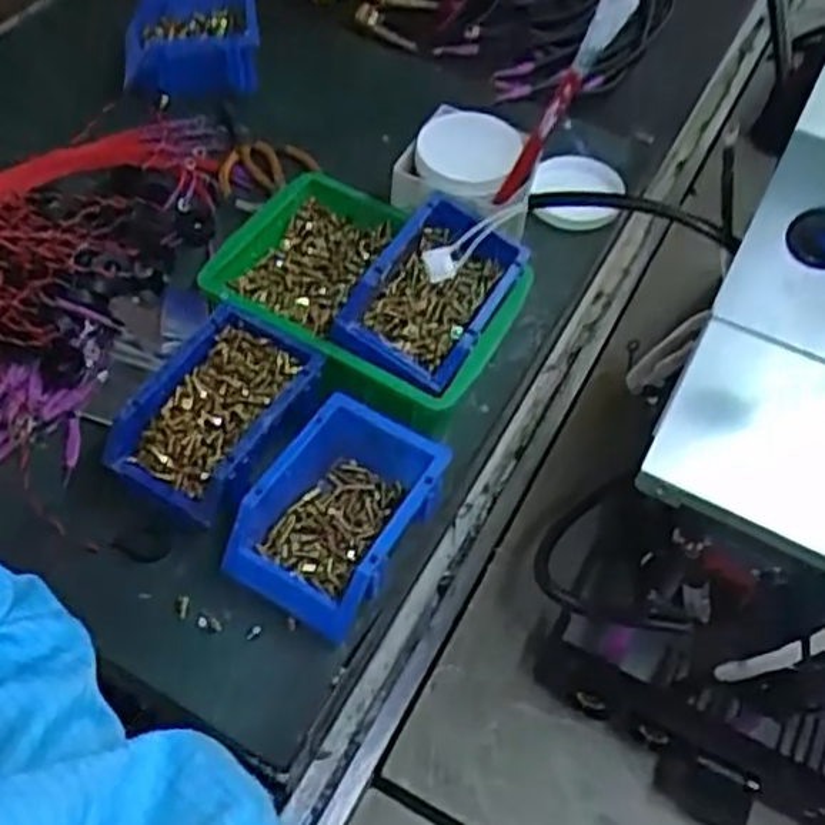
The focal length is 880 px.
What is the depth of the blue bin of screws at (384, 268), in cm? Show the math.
Edge pixels: (474, 218), (378, 367)
Physical size ~ 15.0 cm
Size in the image = sqrt((474 - 378)**2 + (367 - 218)**2) = 177 px
Distance from the camera = focal length * physical size / size in the image = 880 * 15.0 / 177 = 74.6 cm
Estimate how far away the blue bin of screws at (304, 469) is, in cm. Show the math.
Edge pixels: (390, 419), (272, 603)
Physical size ~ 16.6 cm
Size in the image = sqrt((390 - 272)**2 + (603 - 419)**2) = 219 px
Distance from the camera = focal length * physical size / size in the image = 880 * 16.6 / 219 = 66.7 cm
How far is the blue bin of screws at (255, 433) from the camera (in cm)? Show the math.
Edge pixels: (266, 325), (151, 499)
Physical size ~ 16.9 cm
Size in the image = sqrt((266 - 151)**2 + (499 - 325)**2) = 209 px
Distance from the camera = focal length * physical size / size in the image = 880 * 16.9 / 209 = 71.2 cm
